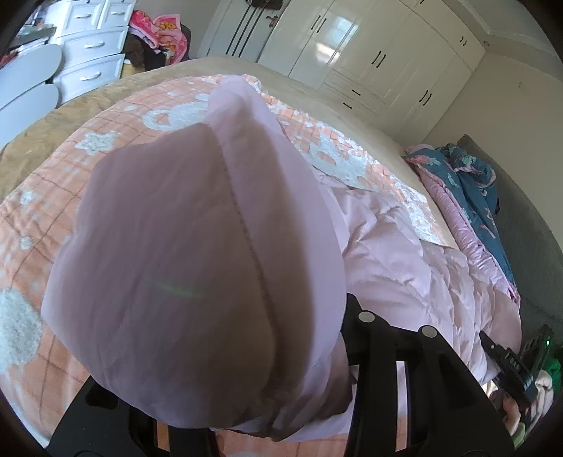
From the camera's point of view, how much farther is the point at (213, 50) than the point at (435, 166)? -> 1.248 metres
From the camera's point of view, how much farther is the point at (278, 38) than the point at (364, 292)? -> 1.644 metres
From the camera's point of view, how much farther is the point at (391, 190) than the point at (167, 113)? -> 0.284 metres
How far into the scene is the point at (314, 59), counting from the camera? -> 1.905 metres
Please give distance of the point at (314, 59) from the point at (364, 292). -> 2.631 metres
